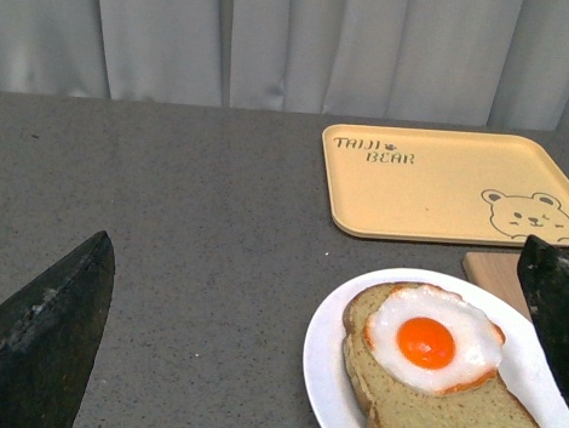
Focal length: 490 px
Q: Horizontal direction for moving the bamboo cutting board near [490, 269] to the plate near [337, 426]? (left/right)
A: left
Q: Ignoring left and right, is the plate near [337, 426] up or down from the bamboo cutting board near [490, 269] in the picture?
A: down
Q: depth relative to the camera, the plate near [337, 426] vs the bamboo cutting board near [490, 269]: farther or closer?
A: closer
